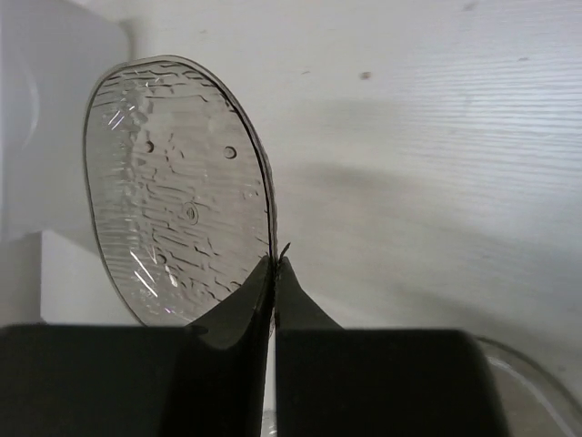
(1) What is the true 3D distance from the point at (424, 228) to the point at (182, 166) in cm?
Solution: 15.7
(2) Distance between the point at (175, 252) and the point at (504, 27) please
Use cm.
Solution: 22.4
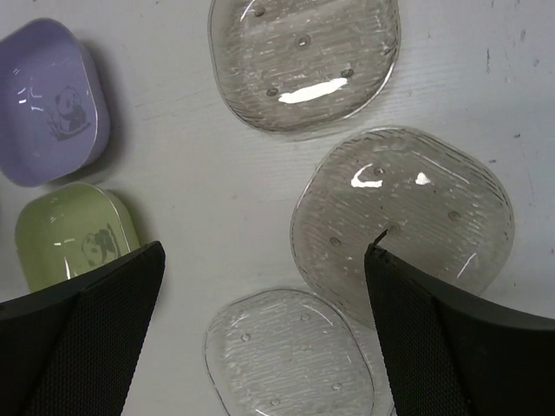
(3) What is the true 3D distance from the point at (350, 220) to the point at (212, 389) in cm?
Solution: 21.8
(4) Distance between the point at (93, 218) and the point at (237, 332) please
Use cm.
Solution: 19.4
